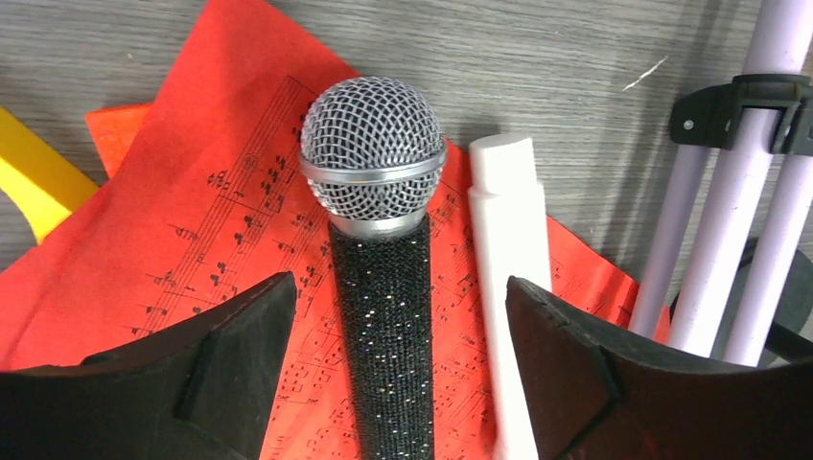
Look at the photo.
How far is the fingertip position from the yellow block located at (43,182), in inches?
About 4.6 in straight-line.
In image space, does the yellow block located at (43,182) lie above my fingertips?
Yes.
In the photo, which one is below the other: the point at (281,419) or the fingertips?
The point at (281,419) appears below the fingertips in the photo.
